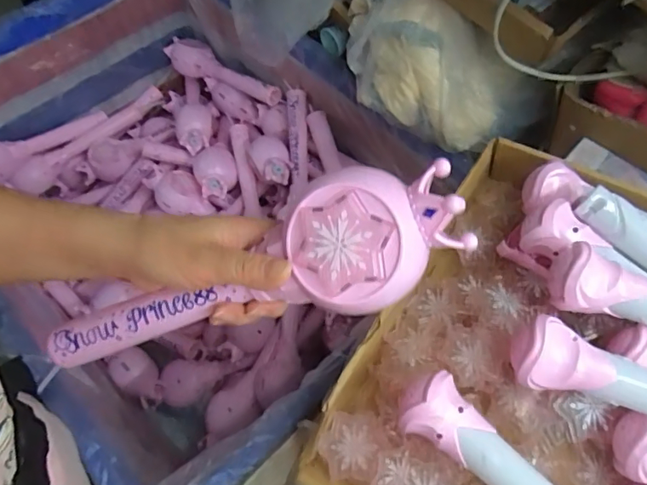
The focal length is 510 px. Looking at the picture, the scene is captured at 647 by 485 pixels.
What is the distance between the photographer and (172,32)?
106.7cm

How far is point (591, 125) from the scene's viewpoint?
0.571 m

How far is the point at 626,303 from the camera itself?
0.376 metres

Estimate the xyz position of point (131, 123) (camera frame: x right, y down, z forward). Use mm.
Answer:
(-415, -257, 1105)

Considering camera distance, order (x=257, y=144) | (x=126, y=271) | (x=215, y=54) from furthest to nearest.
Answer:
(x=215, y=54), (x=257, y=144), (x=126, y=271)

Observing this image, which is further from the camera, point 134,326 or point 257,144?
point 257,144

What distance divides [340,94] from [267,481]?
1.881 feet

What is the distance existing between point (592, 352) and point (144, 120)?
1009 mm

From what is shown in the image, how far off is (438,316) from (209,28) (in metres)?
0.809

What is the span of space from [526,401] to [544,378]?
0.049m

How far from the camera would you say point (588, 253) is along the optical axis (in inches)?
14.95

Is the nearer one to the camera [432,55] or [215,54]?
[432,55]

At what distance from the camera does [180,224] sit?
12.83 inches

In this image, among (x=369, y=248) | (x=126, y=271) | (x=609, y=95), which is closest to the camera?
(x=369, y=248)

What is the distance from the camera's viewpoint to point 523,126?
0.660 m

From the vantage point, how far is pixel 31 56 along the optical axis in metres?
0.908

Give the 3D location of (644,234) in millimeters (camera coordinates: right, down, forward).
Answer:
(258, -7, 412)

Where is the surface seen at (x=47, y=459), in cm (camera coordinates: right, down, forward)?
(-22.1, 17.3, 40.9)

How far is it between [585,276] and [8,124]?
0.998 metres

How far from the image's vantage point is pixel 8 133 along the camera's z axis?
3.143 ft

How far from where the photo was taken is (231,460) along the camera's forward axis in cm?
54.5

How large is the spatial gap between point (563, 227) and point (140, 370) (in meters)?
0.741
